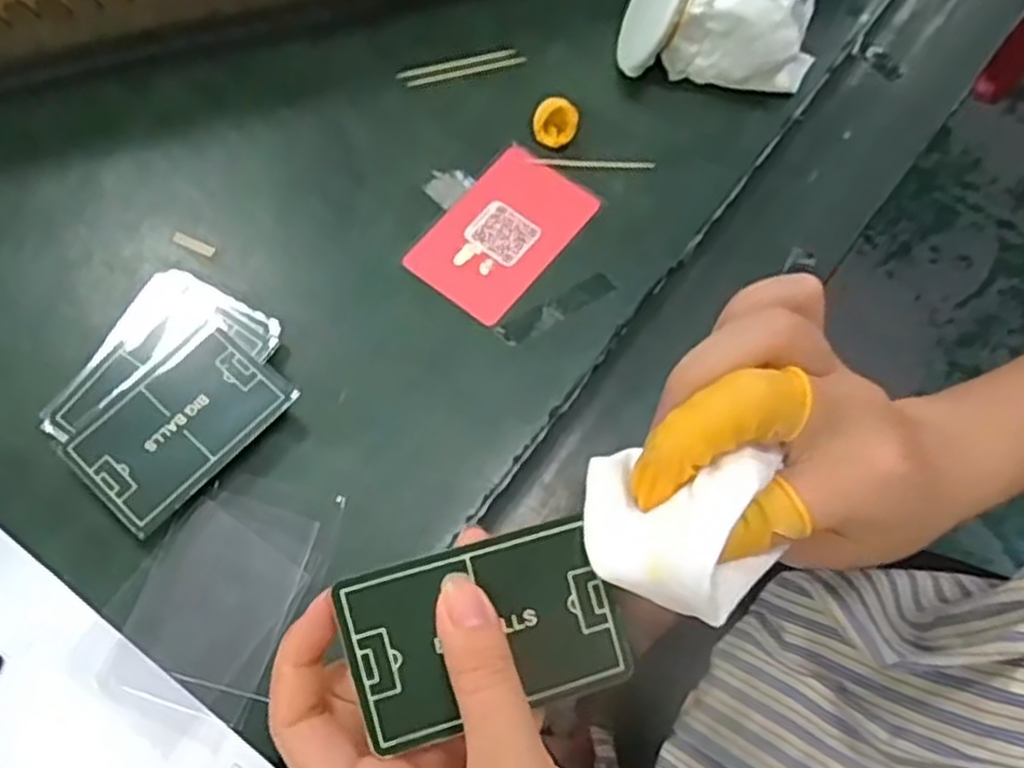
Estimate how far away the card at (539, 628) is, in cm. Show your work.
Edges: (349, 674), (608, 593)
Physical span ~ 8.2 cm
Apparent span = sqrt((608 - 349)**2 + (674 - 593)**2) = 271 px
Focal length ~ 790 px
Depth = focal length * physical span / apparent span = 790 * 8.2 / 271 = 23.9 cm
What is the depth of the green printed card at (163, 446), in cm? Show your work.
Edges: (107, 510), (266, 364)
Physical span ~ 9.0 cm
Apparent span = sqrt((266 - 107)**2 + (510 - 364)**2) = 216 px
Depth = focal length * physical span / apparent span = 790 * 9.0 / 216 = 32.9 cm
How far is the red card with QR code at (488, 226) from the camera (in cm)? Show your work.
Edges: (557, 170), (445, 298)
Physical span ~ 8.0 cm
Apparent span = sqrt((557 - 445)**2 + (298 - 170)**2) = 170 px
Depth = focal length * physical span / apparent span = 790 * 8.0 / 170 = 37.2 cm
